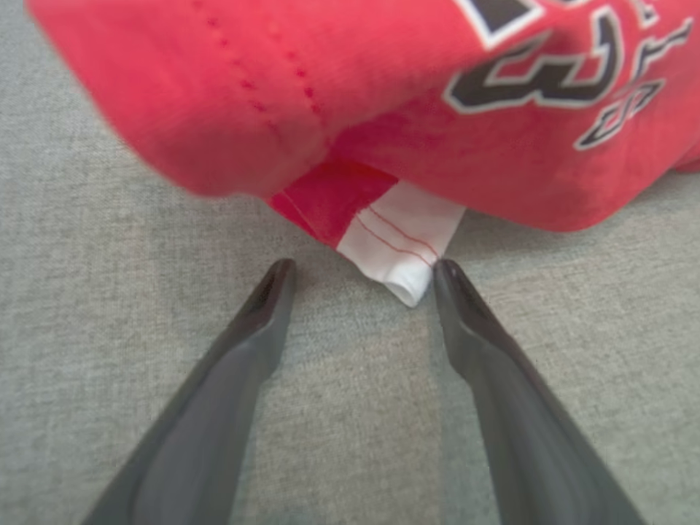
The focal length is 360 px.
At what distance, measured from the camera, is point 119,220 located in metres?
0.10

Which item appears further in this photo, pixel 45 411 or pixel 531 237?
pixel 531 237

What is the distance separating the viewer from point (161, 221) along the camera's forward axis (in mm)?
103

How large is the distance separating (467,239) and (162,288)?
0.09m

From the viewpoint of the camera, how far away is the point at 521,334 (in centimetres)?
10.1

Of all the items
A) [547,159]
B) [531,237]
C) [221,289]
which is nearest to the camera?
[547,159]

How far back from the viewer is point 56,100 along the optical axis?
12.3 centimetres

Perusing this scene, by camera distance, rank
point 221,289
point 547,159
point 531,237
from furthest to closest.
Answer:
point 531,237
point 221,289
point 547,159

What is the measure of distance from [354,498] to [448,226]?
0.246 feet

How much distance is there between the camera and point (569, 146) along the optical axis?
0.07 metres

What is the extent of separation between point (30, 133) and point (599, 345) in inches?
7.61

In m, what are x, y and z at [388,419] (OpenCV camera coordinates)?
(0.009, 0.038, 0.086)

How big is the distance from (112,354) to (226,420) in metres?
0.04

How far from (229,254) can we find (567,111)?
3.39 inches

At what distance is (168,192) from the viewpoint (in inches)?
4.24

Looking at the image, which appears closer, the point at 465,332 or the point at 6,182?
the point at 465,332

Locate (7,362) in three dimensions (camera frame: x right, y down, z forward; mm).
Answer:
(-80, 24, 80)

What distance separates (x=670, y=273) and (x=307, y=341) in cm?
12.4

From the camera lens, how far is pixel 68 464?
0.241 feet

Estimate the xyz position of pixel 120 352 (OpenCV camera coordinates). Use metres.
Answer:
(-0.055, 0.022, 0.085)

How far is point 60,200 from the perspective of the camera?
102 millimetres

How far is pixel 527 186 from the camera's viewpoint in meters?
0.08

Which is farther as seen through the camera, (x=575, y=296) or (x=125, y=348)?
(x=575, y=296)
